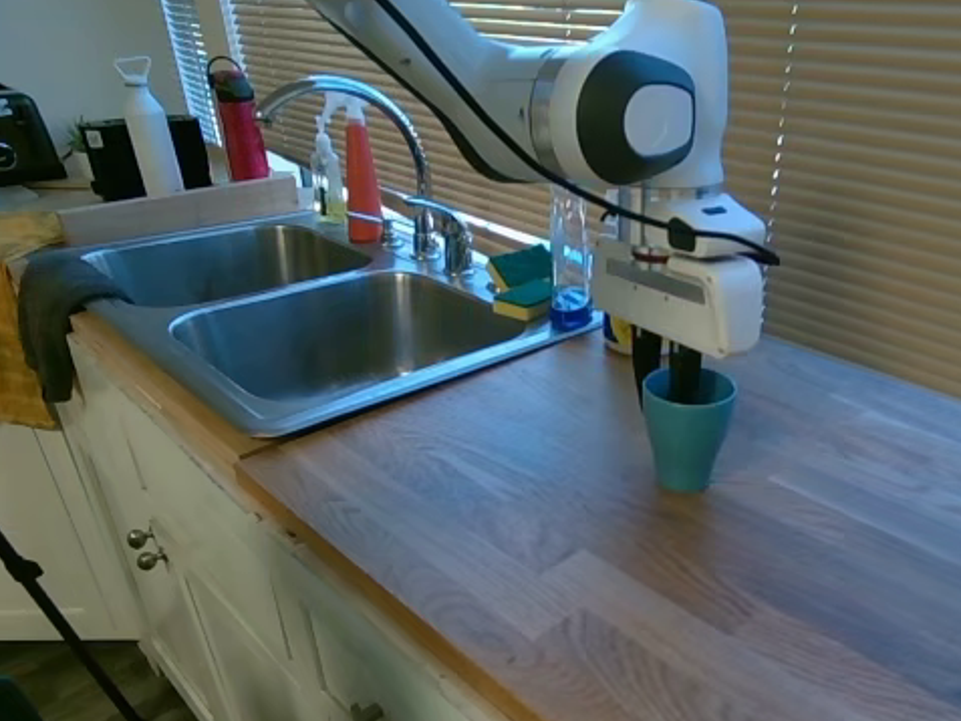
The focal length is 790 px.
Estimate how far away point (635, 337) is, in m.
0.721
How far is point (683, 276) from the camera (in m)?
0.631
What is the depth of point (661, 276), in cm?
65.7
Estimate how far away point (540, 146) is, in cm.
54.4
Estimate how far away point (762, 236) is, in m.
0.598
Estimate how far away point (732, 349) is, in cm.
60.7
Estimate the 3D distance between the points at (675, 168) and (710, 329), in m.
0.122
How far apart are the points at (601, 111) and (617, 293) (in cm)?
22.0
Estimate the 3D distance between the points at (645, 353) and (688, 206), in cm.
14.9
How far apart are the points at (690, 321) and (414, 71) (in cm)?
26.9
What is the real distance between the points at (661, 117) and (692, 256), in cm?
10.5
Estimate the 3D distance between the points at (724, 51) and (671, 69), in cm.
7.6
